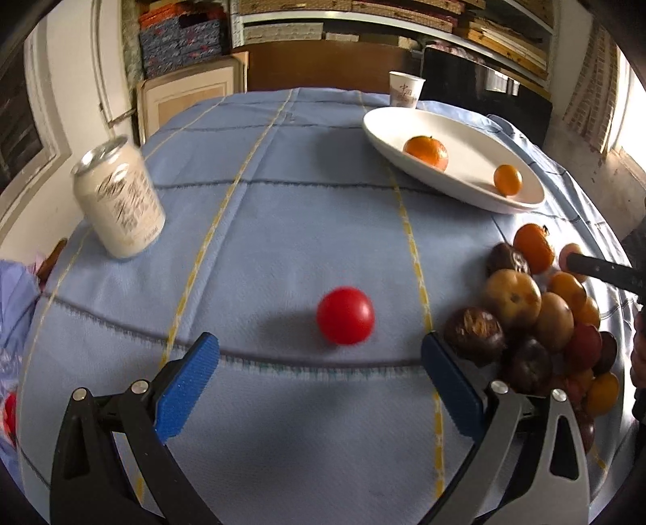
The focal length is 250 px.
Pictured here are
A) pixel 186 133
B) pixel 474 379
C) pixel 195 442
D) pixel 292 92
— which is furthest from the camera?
pixel 292 92

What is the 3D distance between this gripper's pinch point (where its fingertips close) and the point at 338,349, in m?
0.015

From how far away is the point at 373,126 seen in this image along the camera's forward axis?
0.267 metres

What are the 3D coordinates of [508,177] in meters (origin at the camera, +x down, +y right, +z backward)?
(-0.101, 0.212, -0.206)

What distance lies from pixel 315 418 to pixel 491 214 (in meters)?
0.250

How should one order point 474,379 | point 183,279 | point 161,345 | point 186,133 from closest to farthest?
point 474,379
point 161,345
point 183,279
point 186,133

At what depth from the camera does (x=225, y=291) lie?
152mm

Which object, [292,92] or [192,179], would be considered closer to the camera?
[192,179]

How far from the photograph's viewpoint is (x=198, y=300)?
147 mm

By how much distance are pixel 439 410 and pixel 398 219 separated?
0.149 m

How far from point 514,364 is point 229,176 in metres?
0.289

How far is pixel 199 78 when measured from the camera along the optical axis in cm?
86.7

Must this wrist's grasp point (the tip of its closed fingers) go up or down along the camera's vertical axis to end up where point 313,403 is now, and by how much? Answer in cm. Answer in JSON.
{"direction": "down", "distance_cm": 3.4}

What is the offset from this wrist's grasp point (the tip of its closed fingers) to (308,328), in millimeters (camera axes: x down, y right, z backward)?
(1, -6, -9)

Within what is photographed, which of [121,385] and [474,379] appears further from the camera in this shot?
[121,385]

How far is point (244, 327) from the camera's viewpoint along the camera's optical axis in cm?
13.8

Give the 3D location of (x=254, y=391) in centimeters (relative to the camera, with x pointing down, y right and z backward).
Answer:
(6.5, -3.4, -11.5)

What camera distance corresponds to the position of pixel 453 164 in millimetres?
269

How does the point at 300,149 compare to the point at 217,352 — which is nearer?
the point at 217,352

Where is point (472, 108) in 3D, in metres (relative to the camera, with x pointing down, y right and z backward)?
(-0.846, 0.819, -0.941)

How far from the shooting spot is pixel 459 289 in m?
0.157

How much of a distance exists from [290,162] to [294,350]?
7.86 inches

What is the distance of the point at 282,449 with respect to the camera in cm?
9.6

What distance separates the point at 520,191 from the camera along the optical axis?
23.5 centimetres

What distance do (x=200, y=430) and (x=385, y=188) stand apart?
23.9 centimetres

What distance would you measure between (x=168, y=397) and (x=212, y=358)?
0.040 meters

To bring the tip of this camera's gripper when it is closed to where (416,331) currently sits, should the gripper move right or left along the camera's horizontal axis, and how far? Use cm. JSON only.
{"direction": "right", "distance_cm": 5.9}
